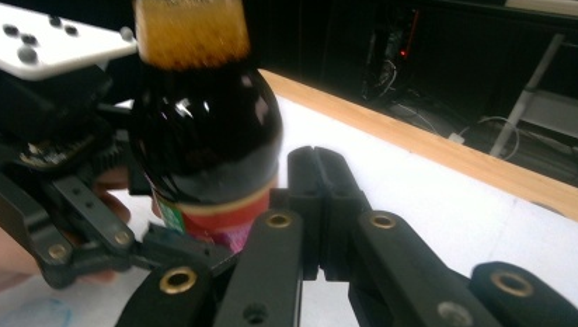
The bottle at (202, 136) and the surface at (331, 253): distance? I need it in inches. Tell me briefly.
It's about 2.4 inches.
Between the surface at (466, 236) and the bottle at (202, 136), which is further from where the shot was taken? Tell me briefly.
The surface at (466, 236) is the more distant one.
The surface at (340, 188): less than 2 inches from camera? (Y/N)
N
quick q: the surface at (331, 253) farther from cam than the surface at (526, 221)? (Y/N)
N
